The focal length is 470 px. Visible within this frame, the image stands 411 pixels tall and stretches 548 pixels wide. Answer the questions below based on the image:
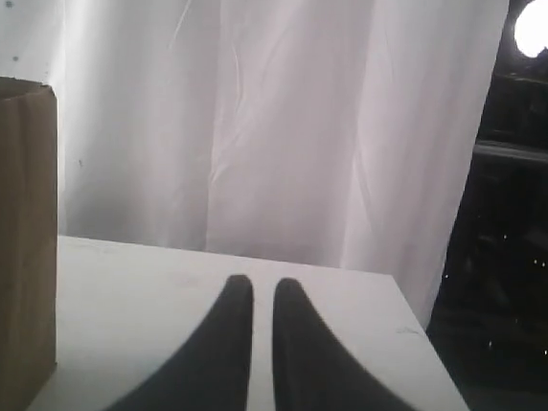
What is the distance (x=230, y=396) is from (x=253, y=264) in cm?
68.2

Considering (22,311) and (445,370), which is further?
(445,370)

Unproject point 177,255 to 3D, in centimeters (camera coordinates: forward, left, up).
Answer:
(75.1, 15.3, -7.9)

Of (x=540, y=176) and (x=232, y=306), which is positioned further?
(x=540, y=176)

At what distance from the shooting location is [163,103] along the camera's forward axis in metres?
0.729

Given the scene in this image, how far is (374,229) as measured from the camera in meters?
0.817

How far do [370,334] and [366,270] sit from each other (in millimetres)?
250

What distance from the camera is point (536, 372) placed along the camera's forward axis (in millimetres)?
1664

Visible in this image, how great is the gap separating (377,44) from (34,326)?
1.915 feet

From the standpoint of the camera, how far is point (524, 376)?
1629 mm

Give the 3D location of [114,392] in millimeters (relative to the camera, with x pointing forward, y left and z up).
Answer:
(459, 152, -178)

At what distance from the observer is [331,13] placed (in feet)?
2.265

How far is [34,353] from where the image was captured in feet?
1.318

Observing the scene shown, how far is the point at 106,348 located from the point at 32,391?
11.2cm

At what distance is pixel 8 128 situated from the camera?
308mm

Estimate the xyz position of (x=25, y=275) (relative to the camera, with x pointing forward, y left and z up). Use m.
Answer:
(0.362, 0.189, -0.053)

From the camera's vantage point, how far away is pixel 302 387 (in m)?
0.072

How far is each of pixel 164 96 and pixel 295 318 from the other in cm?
68.2

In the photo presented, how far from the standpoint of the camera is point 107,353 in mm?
510

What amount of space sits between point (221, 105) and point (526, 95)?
30.01 inches

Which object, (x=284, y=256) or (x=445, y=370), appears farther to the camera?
(x=284, y=256)

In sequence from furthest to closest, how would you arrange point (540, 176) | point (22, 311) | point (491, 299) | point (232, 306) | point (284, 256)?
1. point (491, 299)
2. point (540, 176)
3. point (284, 256)
4. point (22, 311)
5. point (232, 306)

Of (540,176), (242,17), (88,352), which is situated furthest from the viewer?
(540,176)
